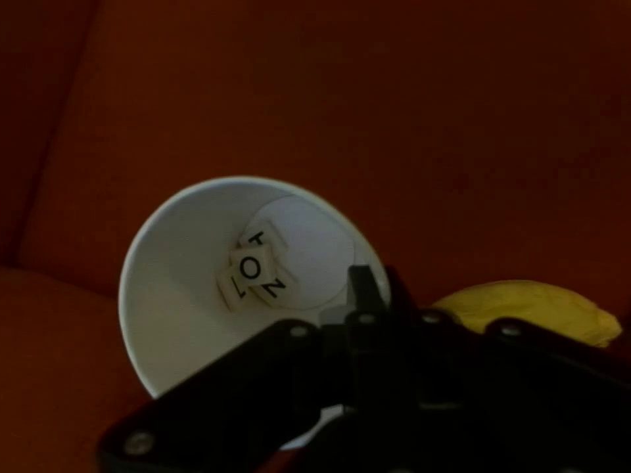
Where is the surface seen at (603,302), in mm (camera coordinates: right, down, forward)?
(243, 56, 424)

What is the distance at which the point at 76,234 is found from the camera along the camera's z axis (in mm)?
426

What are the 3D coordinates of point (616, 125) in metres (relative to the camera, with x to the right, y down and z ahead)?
(0.253, -0.094, 0.424)

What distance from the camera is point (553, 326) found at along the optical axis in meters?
0.387

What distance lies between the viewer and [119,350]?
0.343 metres

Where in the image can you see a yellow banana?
(527, 309)

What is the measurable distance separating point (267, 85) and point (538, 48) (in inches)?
9.03

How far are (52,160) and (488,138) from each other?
1.260 ft

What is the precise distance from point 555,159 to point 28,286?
1.481 feet

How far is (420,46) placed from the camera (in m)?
0.415

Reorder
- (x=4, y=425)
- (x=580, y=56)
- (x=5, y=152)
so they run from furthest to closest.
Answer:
(x=580, y=56)
(x=5, y=152)
(x=4, y=425)

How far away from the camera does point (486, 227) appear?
42.2 cm

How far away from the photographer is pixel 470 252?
0.423 metres

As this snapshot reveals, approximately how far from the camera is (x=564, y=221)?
0.424 m

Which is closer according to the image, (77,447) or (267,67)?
(77,447)

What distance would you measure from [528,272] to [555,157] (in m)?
0.100

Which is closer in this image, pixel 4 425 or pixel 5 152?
pixel 4 425

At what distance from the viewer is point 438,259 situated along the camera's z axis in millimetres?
423

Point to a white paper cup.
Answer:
(167, 295)
